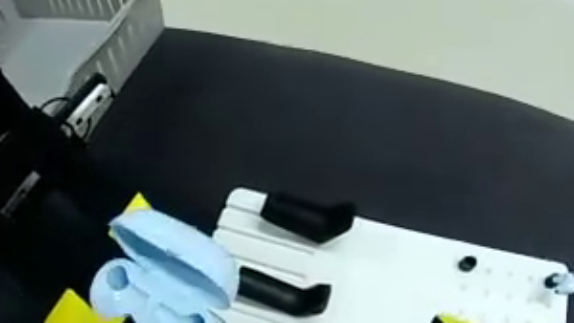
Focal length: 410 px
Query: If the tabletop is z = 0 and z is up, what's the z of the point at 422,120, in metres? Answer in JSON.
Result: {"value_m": 0.000}
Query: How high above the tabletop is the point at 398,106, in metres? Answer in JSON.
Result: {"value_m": 0.000}
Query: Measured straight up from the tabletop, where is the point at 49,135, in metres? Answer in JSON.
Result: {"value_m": 0.171}
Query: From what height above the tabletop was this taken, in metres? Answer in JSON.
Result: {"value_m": 0.297}
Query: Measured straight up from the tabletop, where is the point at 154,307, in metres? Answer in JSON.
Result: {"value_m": 0.176}
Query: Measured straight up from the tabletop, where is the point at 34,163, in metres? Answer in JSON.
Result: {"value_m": 0.167}
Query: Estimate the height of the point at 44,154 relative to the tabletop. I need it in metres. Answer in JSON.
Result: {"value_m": 0.167}
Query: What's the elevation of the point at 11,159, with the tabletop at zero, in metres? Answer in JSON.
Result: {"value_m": 0.174}
